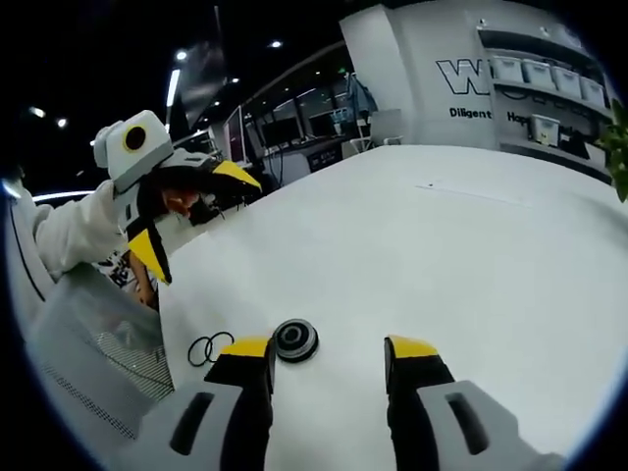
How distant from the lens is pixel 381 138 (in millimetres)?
2097

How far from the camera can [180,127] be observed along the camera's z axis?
336.6cm

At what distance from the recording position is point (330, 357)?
16.6 cm

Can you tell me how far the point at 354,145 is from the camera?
7.122 feet

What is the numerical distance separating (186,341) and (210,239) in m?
0.335

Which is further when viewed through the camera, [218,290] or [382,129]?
[382,129]

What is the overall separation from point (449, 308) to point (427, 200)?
26.0cm

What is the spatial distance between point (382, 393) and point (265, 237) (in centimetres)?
34.9

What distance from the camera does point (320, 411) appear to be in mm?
123

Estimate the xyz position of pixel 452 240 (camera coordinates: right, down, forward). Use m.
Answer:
(0.183, -0.001, 0.251)

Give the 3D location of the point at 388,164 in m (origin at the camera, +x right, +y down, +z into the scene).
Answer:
(0.229, -0.270, 0.666)

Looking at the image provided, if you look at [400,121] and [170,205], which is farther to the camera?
[400,121]

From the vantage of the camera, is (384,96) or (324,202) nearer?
(324,202)

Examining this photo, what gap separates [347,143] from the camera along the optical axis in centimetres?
216.5

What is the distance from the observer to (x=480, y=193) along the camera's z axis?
1.111 feet

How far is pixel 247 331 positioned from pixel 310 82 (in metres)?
4.224

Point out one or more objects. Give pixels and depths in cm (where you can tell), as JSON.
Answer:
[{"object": "wheel", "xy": [294, 339], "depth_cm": 17.2}, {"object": "rings", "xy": [207, 347]}]

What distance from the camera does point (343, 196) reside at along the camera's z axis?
1.599 feet
